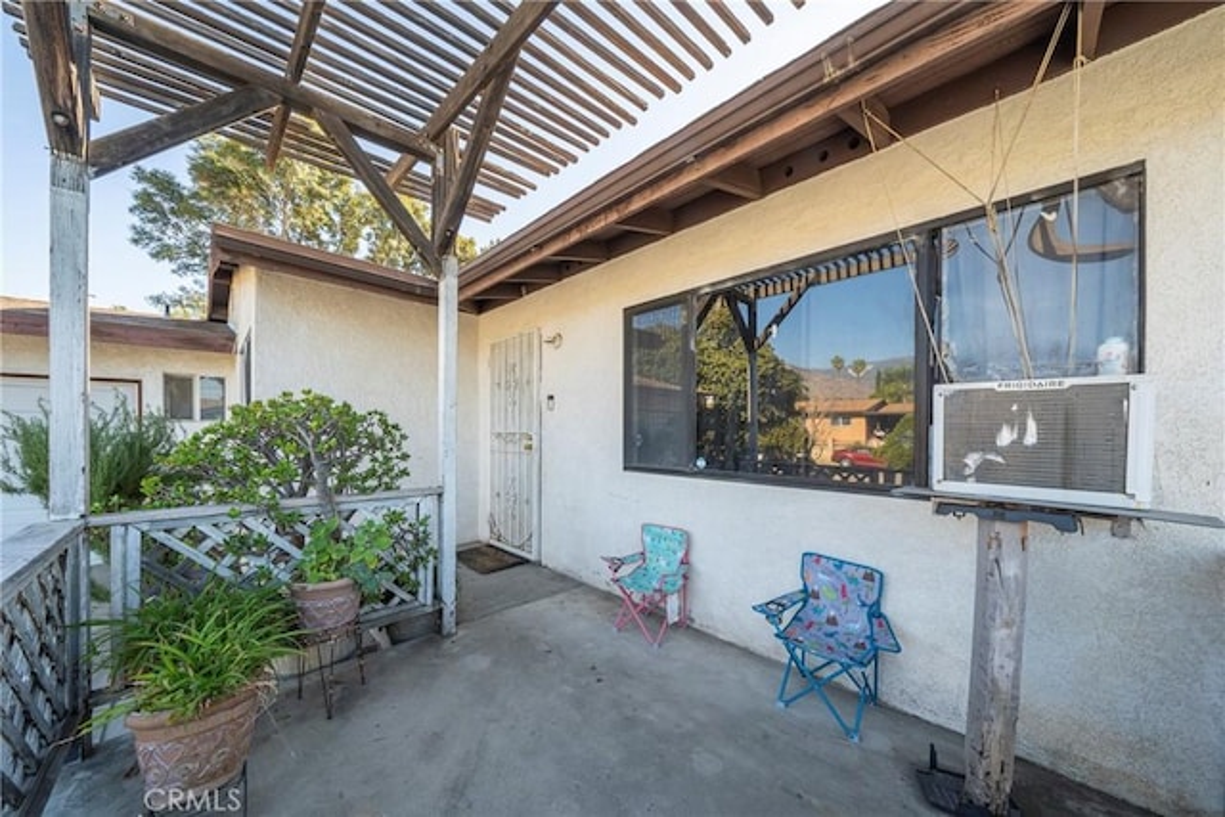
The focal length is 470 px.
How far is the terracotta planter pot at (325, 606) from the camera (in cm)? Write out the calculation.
Edge pixels: (291, 595), (360, 595)
Real size ~ 38.0 cm
Size in the image = 360 - 291 = 69 px
Depth = focal length * real size / size in the image = 470 * 38.0 / 69 = 258.8 cm
